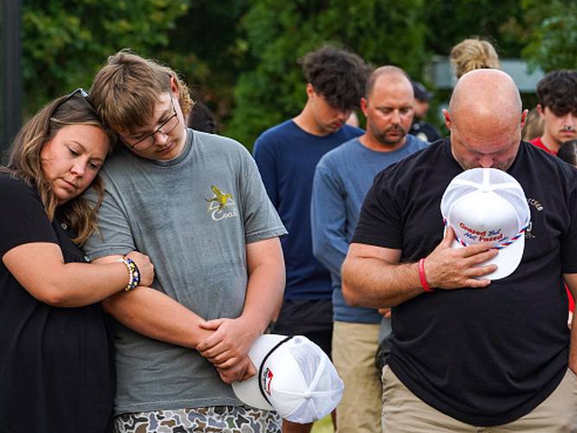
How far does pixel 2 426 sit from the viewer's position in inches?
223

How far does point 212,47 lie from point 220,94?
6.43 ft

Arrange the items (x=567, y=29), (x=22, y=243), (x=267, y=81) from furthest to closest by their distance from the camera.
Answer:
(x=267, y=81)
(x=567, y=29)
(x=22, y=243)

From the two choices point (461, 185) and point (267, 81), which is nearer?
point (461, 185)

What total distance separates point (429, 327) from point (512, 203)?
60cm

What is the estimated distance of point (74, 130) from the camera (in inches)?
240

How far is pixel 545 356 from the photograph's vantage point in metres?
6.34

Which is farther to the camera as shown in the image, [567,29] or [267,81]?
[267,81]

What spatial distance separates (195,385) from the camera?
6.18 metres

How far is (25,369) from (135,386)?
52 centimetres

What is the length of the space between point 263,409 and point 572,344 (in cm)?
113

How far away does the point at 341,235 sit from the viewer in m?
9.42

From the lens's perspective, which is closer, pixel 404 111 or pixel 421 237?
pixel 421 237

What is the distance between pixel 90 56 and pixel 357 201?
16.0 metres

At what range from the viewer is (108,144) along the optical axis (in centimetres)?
620

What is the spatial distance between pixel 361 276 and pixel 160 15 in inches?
825

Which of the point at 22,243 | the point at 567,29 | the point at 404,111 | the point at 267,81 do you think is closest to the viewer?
the point at 22,243

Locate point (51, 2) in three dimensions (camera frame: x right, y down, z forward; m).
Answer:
(-3.18, -2.88, 24.16)

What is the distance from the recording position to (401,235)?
21.7ft

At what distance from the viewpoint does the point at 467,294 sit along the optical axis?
6254mm

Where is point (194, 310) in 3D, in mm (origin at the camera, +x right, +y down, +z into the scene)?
(-326, 326, 6216)

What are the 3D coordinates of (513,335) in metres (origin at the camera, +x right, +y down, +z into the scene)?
(0.78, 0.41, 6.25)

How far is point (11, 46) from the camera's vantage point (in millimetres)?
14303
